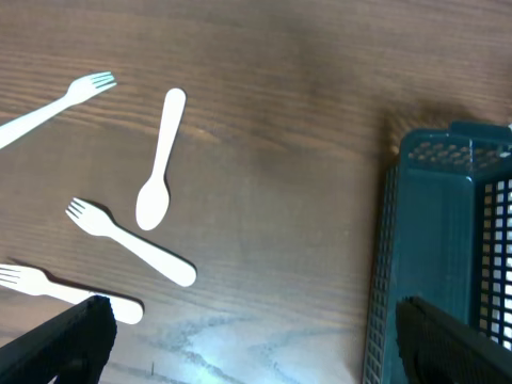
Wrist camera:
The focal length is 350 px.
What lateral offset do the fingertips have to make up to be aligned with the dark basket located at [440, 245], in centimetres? Right 20.3 centimetres.
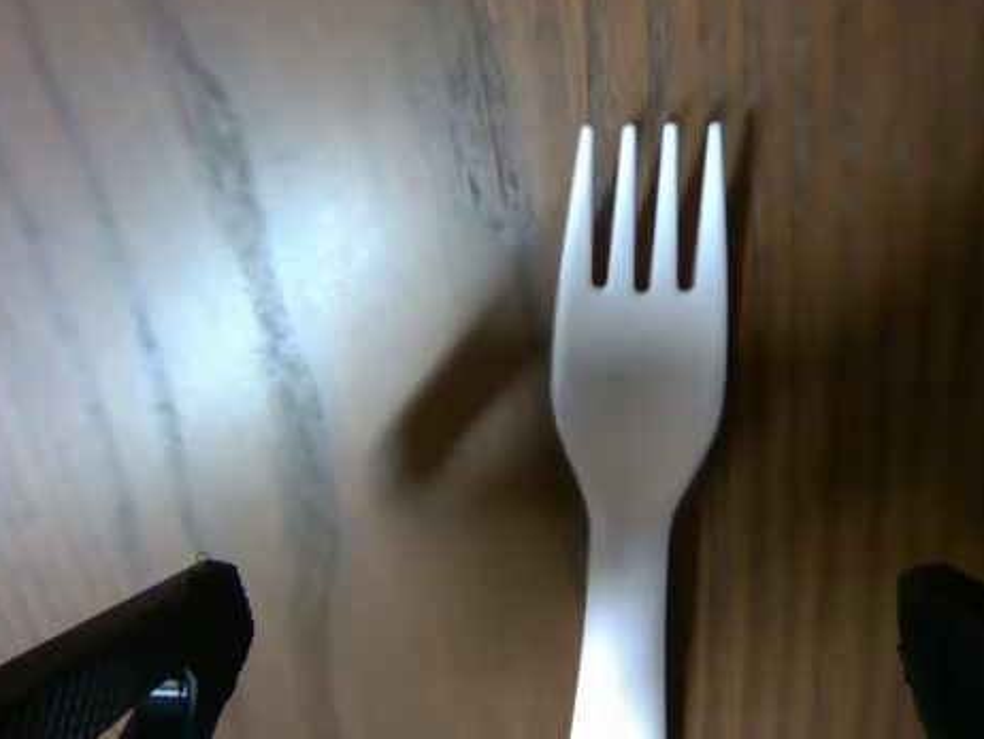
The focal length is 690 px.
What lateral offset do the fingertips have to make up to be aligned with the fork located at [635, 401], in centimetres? Right 1.3 centimetres.
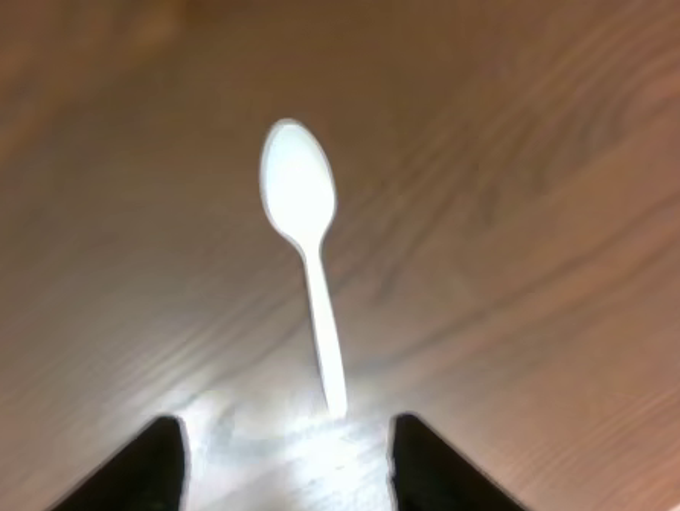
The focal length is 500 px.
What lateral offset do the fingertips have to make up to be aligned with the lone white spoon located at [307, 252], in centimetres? Right 1.4 centimetres.
